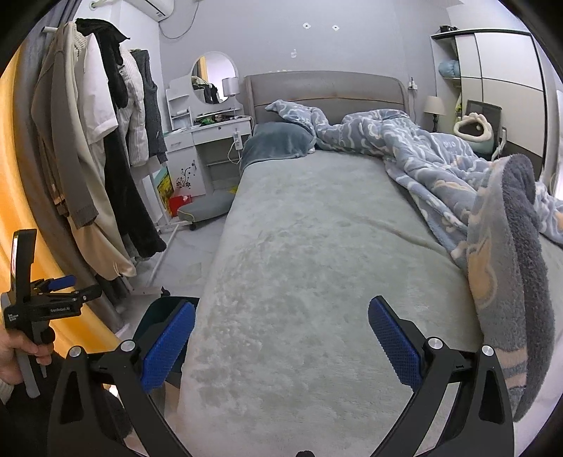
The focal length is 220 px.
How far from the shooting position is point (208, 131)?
1.517 m

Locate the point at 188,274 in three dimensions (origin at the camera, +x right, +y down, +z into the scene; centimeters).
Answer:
(-48.3, 19.6, 105.0)

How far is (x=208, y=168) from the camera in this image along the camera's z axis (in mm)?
1911

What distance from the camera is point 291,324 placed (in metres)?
0.258

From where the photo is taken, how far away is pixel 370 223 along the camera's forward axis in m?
0.442

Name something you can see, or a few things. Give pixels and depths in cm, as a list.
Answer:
- rumpled blue blanket (457, 183): 36.4 cm
- grey bed sheet (317, 264): 35.4 cm

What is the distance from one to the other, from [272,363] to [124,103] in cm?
89.8

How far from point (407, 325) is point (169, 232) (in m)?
1.598

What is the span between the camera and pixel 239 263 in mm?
385

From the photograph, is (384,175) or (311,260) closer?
(311,260)

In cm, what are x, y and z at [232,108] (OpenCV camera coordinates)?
(-43.8, -115.4, 167.0)

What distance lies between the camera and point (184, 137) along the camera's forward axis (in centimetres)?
150.0

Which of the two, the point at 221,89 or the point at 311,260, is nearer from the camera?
the point at 311,260

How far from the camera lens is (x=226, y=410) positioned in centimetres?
16.5

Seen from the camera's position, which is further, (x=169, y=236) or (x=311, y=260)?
(x=169, y=236)

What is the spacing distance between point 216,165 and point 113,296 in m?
1.505

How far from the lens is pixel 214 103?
1.630 meters

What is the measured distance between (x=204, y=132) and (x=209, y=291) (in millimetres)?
1574
